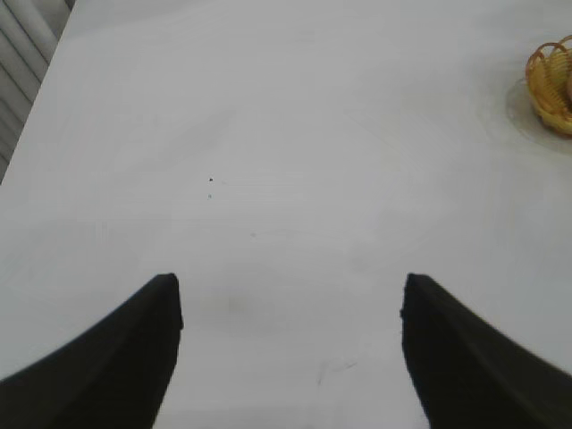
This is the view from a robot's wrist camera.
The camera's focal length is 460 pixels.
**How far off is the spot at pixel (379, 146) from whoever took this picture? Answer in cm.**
Approximately 45.2 centimetres

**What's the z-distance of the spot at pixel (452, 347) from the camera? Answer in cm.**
Approximately 8.7 centimetres

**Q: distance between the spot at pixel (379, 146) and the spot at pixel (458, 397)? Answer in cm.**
Approximately 38.5 centimetres

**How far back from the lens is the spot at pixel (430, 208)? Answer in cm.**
Approximately 40.8 centimetres

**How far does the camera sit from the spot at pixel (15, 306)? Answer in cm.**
Approximately 37.3 centimetres

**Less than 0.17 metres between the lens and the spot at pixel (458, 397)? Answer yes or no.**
Yes

